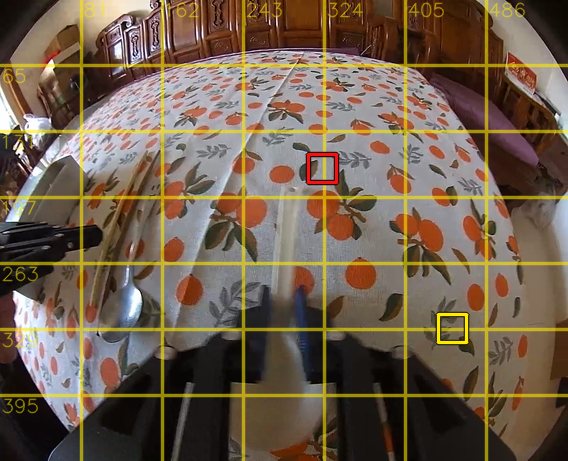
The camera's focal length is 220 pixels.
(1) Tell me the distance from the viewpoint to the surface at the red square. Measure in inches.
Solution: Around 7.1 inches.
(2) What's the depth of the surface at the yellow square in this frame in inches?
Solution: Maybe 4.2 inches.
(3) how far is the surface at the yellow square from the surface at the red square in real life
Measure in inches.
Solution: My estimate is 6.5 inches.
